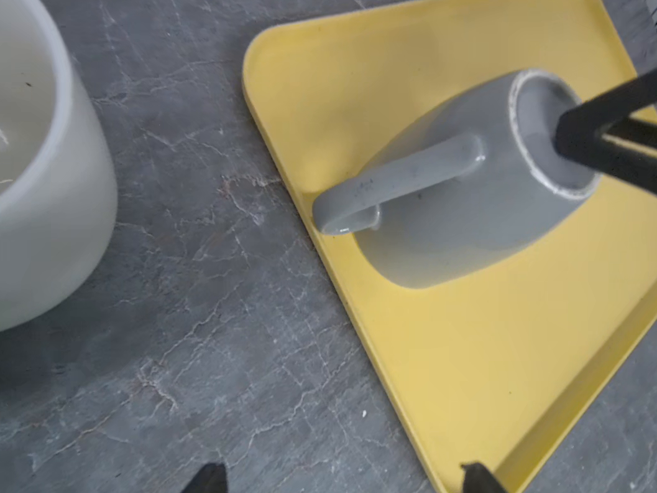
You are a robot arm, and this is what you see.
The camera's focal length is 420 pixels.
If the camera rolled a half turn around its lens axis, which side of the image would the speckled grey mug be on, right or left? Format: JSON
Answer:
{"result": "left"}
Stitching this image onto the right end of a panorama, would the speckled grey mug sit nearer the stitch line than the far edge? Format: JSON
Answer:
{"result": "no"}
